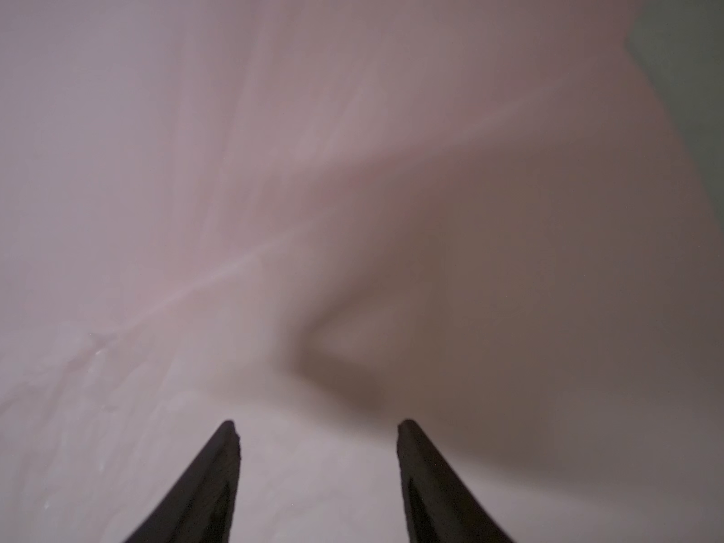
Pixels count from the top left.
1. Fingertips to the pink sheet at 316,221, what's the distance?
It measures 68 mm.
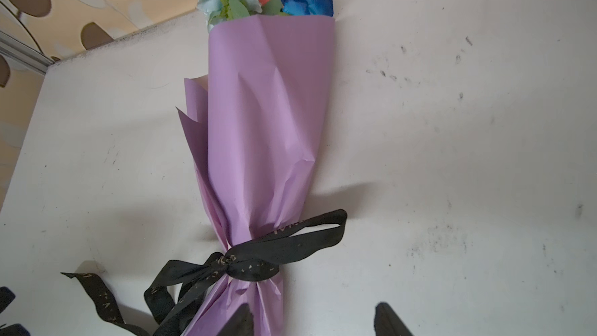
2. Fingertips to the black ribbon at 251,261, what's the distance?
It measures 140 mm.
